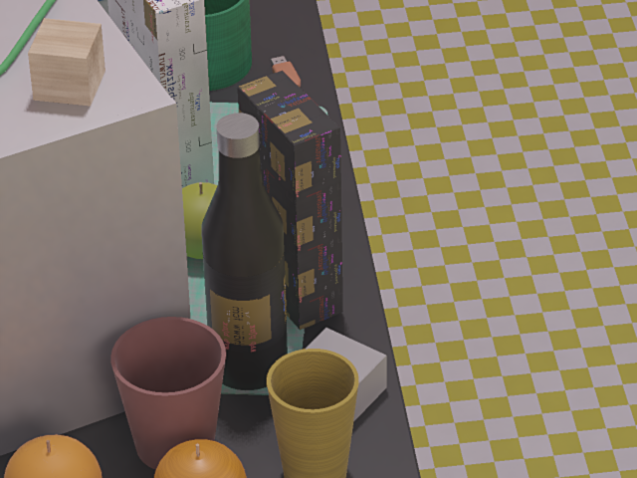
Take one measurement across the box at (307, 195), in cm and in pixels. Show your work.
Real span: about 20.1 cm
Endpoints: (278, 72), (335, 314)
Span in pixels = sqrt((335 - 278)^2 + (314 - 72)^2) = 249 px
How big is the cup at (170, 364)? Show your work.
Real span: about 9.3 cm
Endpoints: (157, 318), (192, 440)
Span in pixels = sqrt((192 - 157)^2 + (440 - 318)^2) = 127 px
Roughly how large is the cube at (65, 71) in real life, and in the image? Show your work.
Real span: about 5.7 cm
Endpoints: (62, 103), (70, 21)
Span in pixels = sqrt((70 - 62)^2 + (103 - 21)^2) = 82 px
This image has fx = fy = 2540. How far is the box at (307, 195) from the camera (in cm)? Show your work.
Depth = focal length * real span / span in pixels = 2540 * 20.1 / 249 = 205.0 cm
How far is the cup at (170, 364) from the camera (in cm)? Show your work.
Depth = focal length * real span / span in pixels = 2540 * 9.3 / 127 = 186.0 cm
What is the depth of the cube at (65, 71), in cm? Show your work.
Depth = focal length * real span / span in pixels = 2540 * 5.7 / 82 = 176.6 cm
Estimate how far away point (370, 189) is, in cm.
322.3
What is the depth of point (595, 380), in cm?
295.2
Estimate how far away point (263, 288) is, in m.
1.859
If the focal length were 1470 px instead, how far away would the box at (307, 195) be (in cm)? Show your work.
Depth = focal length * real span / span in pixels = 1470 * 20.1 / 249 = 118.7 cm
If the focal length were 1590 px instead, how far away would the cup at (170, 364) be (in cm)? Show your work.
Depth = focal length * real span / span in pixels = 1590 * 9.3 / 127 = 116.4 cm
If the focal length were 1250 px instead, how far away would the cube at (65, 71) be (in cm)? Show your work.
Depth = focal length * real span / span in pixels = 1250 * 5.7 / 82 = 86.9 cm
